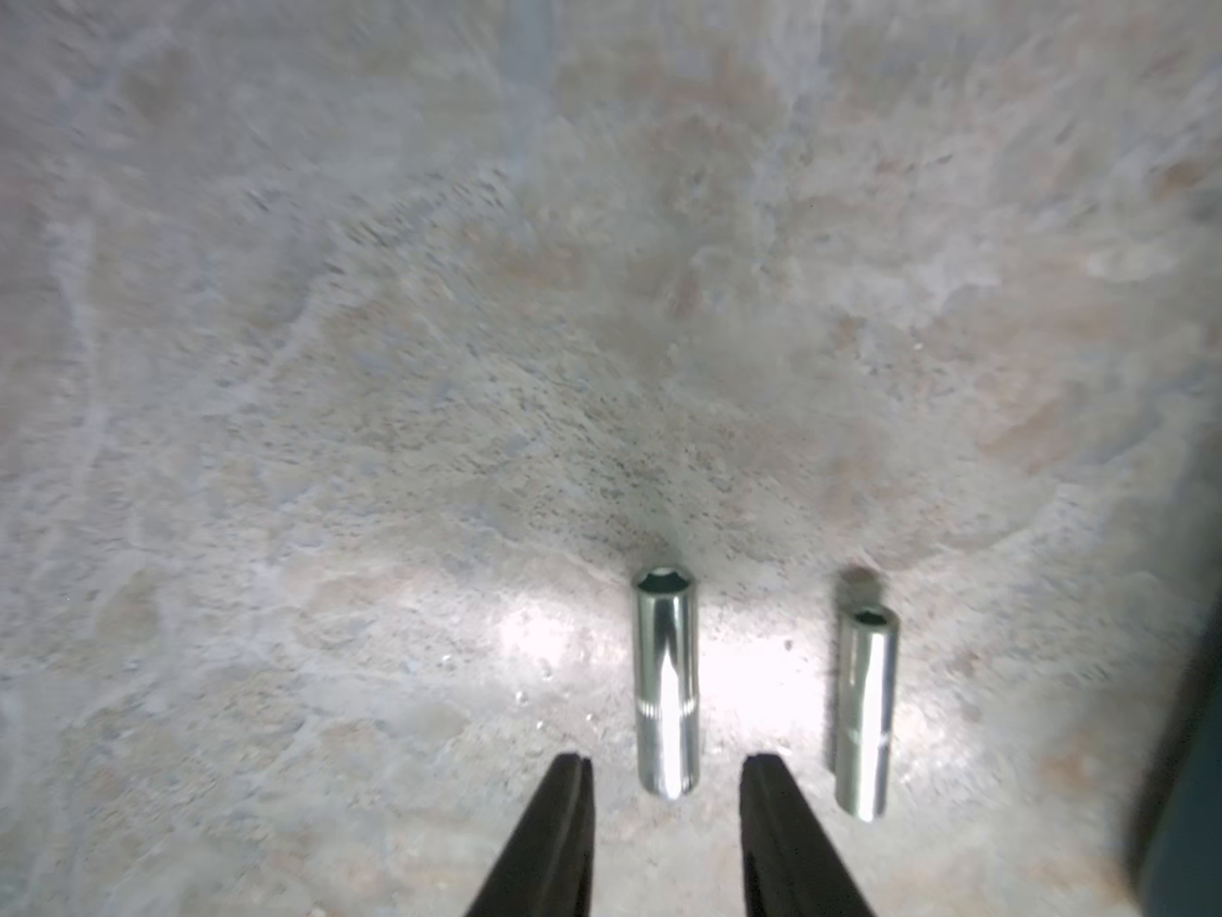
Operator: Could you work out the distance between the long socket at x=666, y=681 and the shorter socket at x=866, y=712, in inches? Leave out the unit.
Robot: 1.7
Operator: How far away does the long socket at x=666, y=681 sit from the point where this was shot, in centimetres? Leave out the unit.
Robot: 12.2
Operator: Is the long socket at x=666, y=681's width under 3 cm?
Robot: yes
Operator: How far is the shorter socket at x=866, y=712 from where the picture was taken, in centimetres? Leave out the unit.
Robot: 11.5
